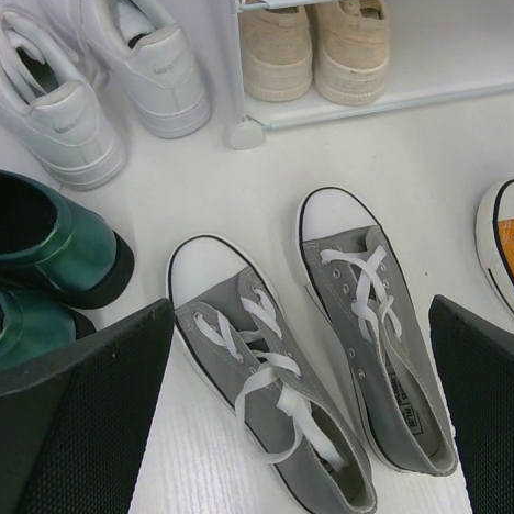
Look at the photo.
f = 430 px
**Gripper needs clearance from the green shoe at <12, 228>. Right or left?
1: left 2: right**
2

**Which way, left or right, should the green shoe at <12, 228> be dragged across the image to reach the cream fabric shoe at <354, 25>?
1: left 2: right**
2

**in the frame, does the green shoe at <12, 228> sit left or right of the sneaker at <126, 28>?
1: right 2: left**
2

**To place the sneaker at <126, 28> at the green shoe at <12, 228>, would a person move it down or up in the picture?
1: up 2: down**
2

**Considering only the image's vertical axis, to reach the green shoe at <12, 228>, which way does the cream fabric shoe at <354, 25> need to move?
1: down 2: up**
1

